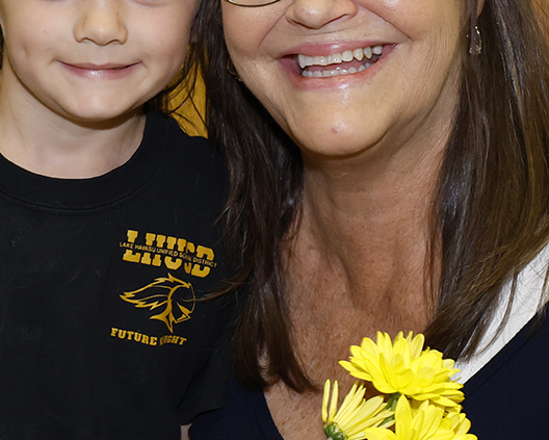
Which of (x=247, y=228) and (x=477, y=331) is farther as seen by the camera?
(x=247, y=228)

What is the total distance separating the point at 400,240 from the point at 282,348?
20 cm

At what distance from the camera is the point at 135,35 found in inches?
55.7

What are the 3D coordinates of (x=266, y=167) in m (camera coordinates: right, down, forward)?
(-0.01, -0.07, 1.61)

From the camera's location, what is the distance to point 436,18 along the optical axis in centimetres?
135

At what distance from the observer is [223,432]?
5.12 feet

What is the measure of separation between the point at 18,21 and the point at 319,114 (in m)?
0.38

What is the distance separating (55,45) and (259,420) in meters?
0.53

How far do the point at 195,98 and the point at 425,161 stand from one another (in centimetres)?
79

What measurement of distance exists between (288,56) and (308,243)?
0.31m

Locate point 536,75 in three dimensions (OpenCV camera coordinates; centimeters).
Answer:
(30, -17, 140)

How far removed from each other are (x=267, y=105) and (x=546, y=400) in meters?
0.46

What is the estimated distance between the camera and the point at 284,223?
5.35ft

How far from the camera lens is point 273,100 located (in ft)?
4.68

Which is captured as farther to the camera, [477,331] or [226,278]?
[226,278]

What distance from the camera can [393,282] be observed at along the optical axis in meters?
1.50

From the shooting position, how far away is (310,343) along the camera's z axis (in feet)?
5.11

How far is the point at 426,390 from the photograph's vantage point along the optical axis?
0.95 metres

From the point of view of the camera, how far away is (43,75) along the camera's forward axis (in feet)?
4.68

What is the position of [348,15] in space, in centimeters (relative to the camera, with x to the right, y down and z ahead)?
(8, -23, 133)
